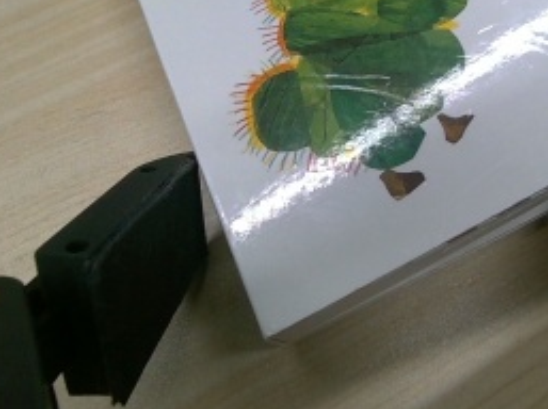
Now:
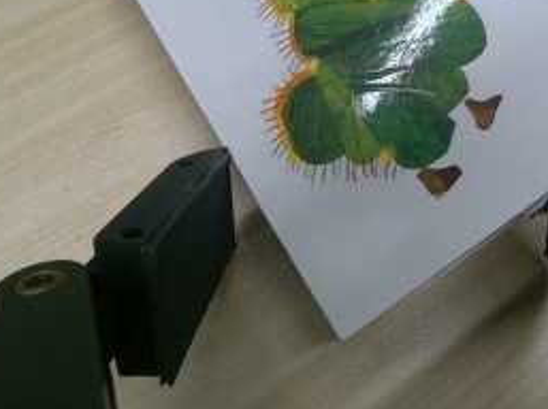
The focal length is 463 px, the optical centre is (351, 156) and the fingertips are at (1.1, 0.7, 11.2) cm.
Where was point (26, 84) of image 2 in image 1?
[22, 65]
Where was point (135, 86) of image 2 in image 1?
[122, 73]
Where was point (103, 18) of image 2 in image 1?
[103, 5]
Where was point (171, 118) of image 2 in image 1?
[151, 106]
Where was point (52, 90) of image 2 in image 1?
[45, 72]
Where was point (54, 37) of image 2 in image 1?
[55, 21]
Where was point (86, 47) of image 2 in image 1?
[82, 33]
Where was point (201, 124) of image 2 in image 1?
[177, 115]
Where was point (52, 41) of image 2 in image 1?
[52, 25]
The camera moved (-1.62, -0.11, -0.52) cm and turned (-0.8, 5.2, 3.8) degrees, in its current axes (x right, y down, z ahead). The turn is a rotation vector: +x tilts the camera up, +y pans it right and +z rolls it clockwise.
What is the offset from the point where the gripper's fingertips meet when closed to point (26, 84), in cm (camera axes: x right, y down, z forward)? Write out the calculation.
Match in image 1: (22, 65)
Lens distortion: small
Corrected for the turn = (22, 65) rotated by (0.8, -5.2, -3.8) degrees = (-53, 76)
Parallax in x = -53 - 26 = -79 px
Pixels from centre = -53 - 351 = -404 px
Depth = (focal length * move right - pixels from centre * move ahead) / parallax = (463 * (-1.62) - (-404) * (-0.52)) / (-79) = (-750.06 - 210.08) / (-79) = -960.14 / (-79) = 12.2 cm
Right of the camera = (x - centre x) * depth / focal length = (26 - 351) * 12.2 / 463 = -8.6 cm
Down from the camera = (y - centre y) * depth / focal length = (84 - 156) * 12.2 / 463 = -1.9 cm
From the fingertips = (right, down, depth) - fingertips = (-8.6, -1.9, 12.2) - (1.1, 0.7, 11.2) = (-9.7, -2.6, 1.0) cm
Between the fingers? no
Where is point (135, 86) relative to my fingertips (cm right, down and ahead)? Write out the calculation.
Match in image 1: (122, 73)
Lens distortion: small
Corrected for the turn = (122, 73) rotated by (0.8, -5.2, -3.8) degrees = (61, 79)
Parallax in x = 61 - 135 = -74 px
Pixels from centre = 61 - 351 = -290 px
Depth = (focal length * move right - pixels from centre * move ahead) / parallax = (463 * (-1.62) - (-290) * (-0.52)) / (-74) = (-750.06 - 150.8) / (-74) = -900.86 / (-74) = 12.2 cm
Right of the camera = (x - centre x) * depth / focal length = (135 - 351) * 12.2 / 463 = -5.7 cm
Down from the camera = (y - centre y) * depth / focal length = (86 - 156) * 12.2 / 463 = -1.8 cm
From the fingertips = (right, down, depth) - fingertips = (-5.7, -1.8, 12.2) - (1.1, 0.7, 11.2) = (-6.8, -2.5, 1.0) cm
Between the fingers? no
